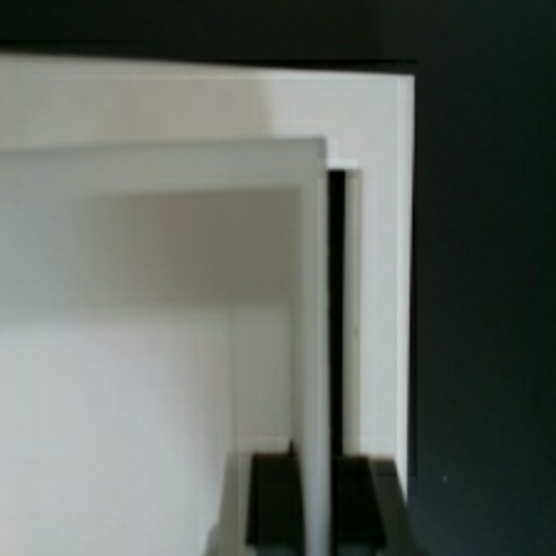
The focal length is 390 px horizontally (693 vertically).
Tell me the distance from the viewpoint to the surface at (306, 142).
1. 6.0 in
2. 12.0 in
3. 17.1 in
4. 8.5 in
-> 1.
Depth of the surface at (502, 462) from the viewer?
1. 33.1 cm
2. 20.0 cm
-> 2.
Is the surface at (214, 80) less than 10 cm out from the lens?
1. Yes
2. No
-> 2.
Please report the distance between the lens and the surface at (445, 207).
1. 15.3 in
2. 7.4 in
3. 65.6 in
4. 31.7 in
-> 2.
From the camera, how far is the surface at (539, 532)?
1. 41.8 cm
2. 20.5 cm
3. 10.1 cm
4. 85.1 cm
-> 2.
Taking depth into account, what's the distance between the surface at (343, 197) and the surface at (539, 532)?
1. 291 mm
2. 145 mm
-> 2.
